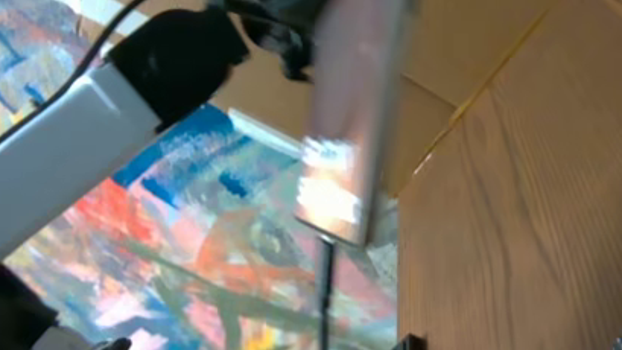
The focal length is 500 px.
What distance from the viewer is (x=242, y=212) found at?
1.03 meters

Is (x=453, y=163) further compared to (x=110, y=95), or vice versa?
(x=453, y=163)

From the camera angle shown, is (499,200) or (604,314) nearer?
(604,314)

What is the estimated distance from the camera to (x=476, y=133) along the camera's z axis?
0.71 meters

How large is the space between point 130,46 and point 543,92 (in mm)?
479

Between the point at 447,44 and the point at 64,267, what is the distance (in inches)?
39.70

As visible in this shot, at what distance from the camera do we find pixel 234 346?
4.291ft

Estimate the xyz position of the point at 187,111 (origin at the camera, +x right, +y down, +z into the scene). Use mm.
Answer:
(-76, -39, 318)

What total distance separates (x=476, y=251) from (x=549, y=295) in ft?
0.49

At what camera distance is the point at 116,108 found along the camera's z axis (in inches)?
12.21

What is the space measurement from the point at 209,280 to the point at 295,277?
209 mm

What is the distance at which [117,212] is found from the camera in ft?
3.55

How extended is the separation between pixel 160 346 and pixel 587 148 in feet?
4.00

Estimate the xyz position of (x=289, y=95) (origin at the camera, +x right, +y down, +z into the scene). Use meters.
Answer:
(-0.033, -0.134, 0.837)

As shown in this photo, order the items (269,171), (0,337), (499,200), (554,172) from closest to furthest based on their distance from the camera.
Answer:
1. (0,337)
2. (554,172)
3. (499,200)
4. (269,171)

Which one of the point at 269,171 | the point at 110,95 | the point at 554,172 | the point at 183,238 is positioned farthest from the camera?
the point at 183,238

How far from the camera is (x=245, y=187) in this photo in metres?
0.99

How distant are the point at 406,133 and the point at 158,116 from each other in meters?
0.59

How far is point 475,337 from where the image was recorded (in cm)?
48.7

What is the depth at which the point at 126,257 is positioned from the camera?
1.16m

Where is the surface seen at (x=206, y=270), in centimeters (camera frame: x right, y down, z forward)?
(-23.6, 21.7, 115.0)

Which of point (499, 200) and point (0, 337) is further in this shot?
point (499, 200)

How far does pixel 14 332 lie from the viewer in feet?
1.16
